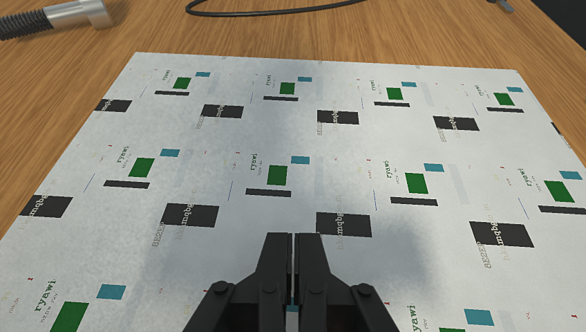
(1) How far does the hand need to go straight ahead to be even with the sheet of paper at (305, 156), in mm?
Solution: 51 millimetres ahead.
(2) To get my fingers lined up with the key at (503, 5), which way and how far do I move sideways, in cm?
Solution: Roughly 20.4 centimetres to the right for the key at (503, 5).
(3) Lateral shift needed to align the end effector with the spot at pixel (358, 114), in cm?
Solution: That's 4.2 centimetres to the right.
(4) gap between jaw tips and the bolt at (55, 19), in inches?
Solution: The gap is 10.2 inches.
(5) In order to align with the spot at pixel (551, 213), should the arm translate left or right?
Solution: I'd say right.
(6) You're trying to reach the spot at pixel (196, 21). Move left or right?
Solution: That's left.
